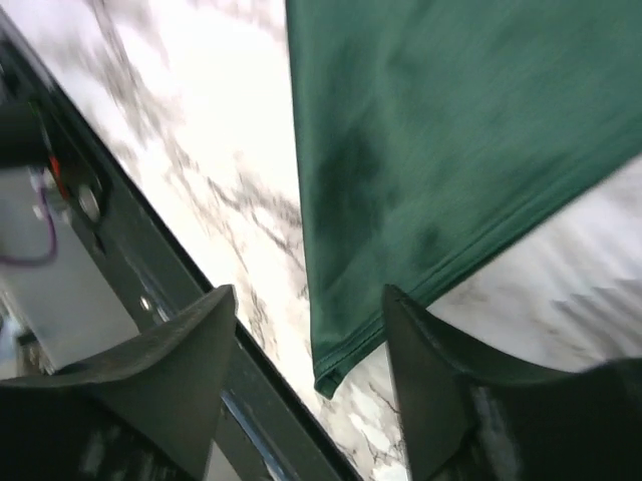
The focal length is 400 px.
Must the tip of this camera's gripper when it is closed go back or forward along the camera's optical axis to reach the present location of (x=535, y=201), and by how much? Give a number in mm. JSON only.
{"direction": "back", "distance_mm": 19}

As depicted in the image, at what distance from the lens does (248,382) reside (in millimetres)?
286

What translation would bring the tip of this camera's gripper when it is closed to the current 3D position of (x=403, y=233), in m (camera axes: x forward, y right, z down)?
(0.014, 0.039, -0.023)

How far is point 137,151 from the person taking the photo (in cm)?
28.0

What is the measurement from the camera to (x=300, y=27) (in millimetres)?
161

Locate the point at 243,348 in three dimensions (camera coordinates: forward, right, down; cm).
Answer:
(27.8, -5.7, 7.5)

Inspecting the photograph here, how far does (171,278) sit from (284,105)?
7.26 inches

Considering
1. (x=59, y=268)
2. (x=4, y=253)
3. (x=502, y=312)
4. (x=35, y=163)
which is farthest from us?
(x=4, y=253)

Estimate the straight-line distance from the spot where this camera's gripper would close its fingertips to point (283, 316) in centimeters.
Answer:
9.1

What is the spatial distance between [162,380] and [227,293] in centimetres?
5.6

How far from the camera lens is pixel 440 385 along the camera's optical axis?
0.073 m

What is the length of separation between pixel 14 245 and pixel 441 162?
639 millimetres

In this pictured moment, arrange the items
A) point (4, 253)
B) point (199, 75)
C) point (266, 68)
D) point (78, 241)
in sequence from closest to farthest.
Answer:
point (266, 68), point (199, 75), point (78, 241), point (4, 253)

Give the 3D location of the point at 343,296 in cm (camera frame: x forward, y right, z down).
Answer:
(18.7, 0.9, 2.5)

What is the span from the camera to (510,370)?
68 millimetres

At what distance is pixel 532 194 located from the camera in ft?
0.426

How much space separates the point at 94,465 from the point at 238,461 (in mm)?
307

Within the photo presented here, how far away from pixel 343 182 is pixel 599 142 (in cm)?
9.2

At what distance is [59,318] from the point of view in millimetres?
534

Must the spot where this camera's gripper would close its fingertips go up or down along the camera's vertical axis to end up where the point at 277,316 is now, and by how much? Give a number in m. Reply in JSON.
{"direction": "down", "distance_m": 0.025}

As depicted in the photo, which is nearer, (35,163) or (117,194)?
(117,194)

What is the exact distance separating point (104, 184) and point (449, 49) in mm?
302

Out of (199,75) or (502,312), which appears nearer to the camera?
(502,312)

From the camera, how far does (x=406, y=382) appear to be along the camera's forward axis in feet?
0.336

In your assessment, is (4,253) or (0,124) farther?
(4,253)

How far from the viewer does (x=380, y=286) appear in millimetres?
176

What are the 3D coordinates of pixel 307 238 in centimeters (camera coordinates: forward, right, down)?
(18.8, -0.8, -0.2)
